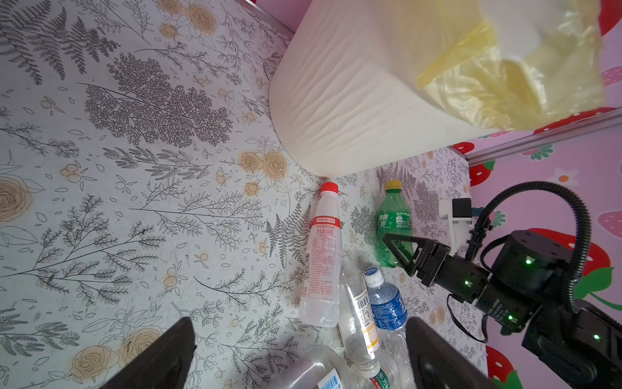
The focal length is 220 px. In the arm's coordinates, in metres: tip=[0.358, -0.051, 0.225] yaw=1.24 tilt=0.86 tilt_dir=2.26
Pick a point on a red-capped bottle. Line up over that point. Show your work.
Red-capped bottle: pixel (323, 256)
Spot straight below the gripper: (209, 285)
Gap right in the picture ≈ 0.139 m
Gap up in the picture ≈ 0.033 m
Picture right, in the arm's axes = (cos(yaw), sin(yaw)) = (cos(1.24), sin(1.24)) = (0.325, 0.946)
Picture up, in the arm's axes = (-sin(yaw), cos(yaw)) = (-0.946, 0.325)
Move = gap right × picture right + gap up × picture up = 0.139 × (0.325, 0.946) + 0.033 × (-0.946, 0.325) = (0.014, 0.142) m
Target = tip + move = (0.358, -0.051) + (0.014, 0.142) = (0.372, 0.091) m
Distance to move = √(0.014² + 0.142²) = 0.143 m
Lined up before the move (within 0.02 m)? 0.143 ≥ 0.02, so no
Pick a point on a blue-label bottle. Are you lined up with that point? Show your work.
Blue-label bottle: pixel (383, 303)
Spot straight below the gripper: (209, 285)
Gap right in the picture ≈ 0.267 m
Gap up in the picture ≈ -0.038 m
Picture right, in the arm's axes = (cos(yaw), sin(yaw)) = (cos(1.24), sin(1.24)) = (0.325, 0.946)
Picture up, in the arm's axes = (-sin(yaw), cos(yaw)) = (-0.946, 0.325)
Move = gap right × picture right + gap up × picture up = 0.267 × (0.325, 0.946) + (-0.038) × (-0.946, 0.325) = (0.123, 0.240) m
Target = tip + move = (0.358, -0.051) + (0.123, 0.240) = (0.481, 0.189) m
Distance to move = √(0.123² + 0.240²) = 0.270 m
Lined up (within 0.02 m)? 0.270 ≥ 0.02, so no
